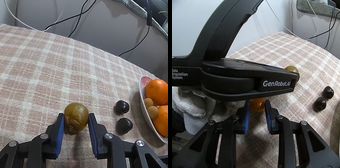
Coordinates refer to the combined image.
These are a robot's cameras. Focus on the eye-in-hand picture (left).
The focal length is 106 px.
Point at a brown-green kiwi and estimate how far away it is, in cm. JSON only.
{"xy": [76, 119], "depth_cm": 10.8}
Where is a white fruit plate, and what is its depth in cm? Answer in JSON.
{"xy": [144, 111], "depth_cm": 16.1}
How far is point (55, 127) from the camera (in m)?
0.091
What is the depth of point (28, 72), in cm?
14.7
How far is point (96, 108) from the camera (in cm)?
15.8
